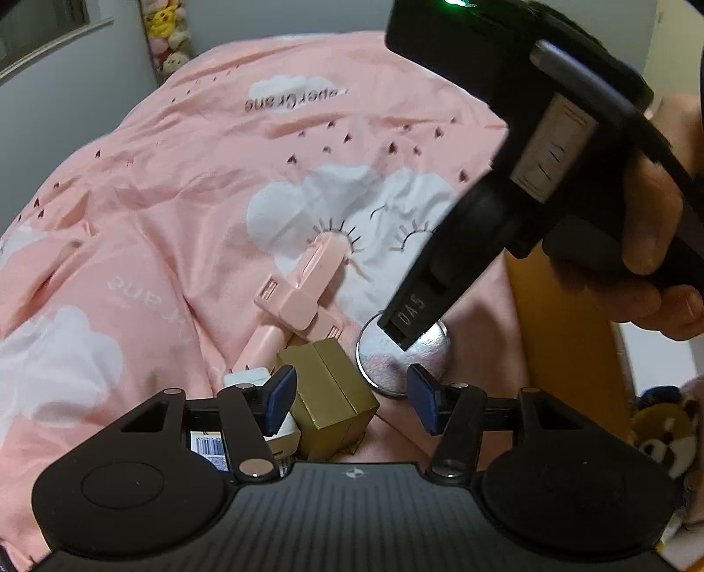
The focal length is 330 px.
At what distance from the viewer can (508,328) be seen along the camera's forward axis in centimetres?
24.5

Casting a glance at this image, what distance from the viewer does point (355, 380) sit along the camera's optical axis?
0.19 m

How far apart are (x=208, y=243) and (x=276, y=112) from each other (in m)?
0.29

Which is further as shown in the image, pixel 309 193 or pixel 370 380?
pixel 309 193

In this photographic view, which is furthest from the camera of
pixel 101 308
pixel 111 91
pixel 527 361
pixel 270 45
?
pixel 111 91

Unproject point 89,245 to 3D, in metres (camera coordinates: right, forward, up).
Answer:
(-0.260, 0.245, 0.048)

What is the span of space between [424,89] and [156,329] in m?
0.53

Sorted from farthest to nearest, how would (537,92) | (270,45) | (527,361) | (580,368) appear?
(270,45)
(527,361)
(580,368)
(537,92)

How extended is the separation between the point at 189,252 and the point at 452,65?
0.27 metres

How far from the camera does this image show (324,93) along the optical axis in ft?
1.56

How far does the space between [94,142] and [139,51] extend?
155.2 cm

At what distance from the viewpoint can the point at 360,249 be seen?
306 mm

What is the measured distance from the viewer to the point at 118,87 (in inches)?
44.77

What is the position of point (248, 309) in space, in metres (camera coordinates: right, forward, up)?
(-0.084, 0.257, -0.012)

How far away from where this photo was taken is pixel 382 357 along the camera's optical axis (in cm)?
24.3

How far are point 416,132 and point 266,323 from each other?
28.4cm

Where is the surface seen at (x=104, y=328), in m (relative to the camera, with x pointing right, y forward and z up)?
(-0.165, 0.171, -0.023)

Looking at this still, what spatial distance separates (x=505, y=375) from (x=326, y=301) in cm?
15.6

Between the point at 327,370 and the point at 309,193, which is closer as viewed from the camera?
the point at 327,370

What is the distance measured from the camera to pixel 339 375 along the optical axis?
0.641ft

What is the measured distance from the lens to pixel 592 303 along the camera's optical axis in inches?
5.53

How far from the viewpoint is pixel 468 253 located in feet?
0.29

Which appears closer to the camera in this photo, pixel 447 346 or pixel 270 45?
pixel 447 346
